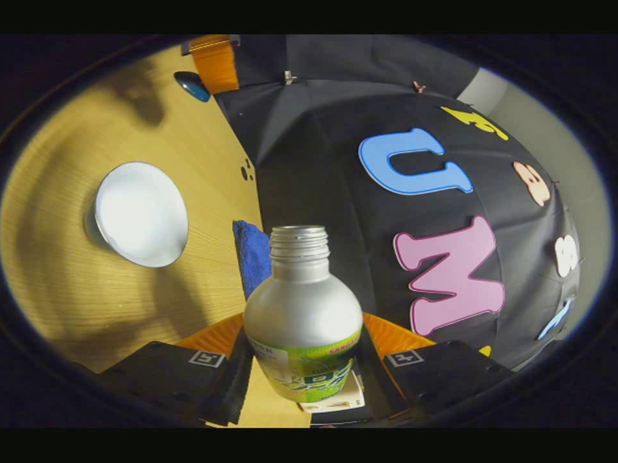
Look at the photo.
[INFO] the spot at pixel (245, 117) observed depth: 21 inches
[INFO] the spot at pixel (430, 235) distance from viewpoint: 19 inches
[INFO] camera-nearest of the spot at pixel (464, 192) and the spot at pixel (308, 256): the spot at pixel (308, 256)
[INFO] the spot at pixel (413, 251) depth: 19 inches
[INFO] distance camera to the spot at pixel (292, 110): 20 inches
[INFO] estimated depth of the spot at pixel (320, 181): 23 inches
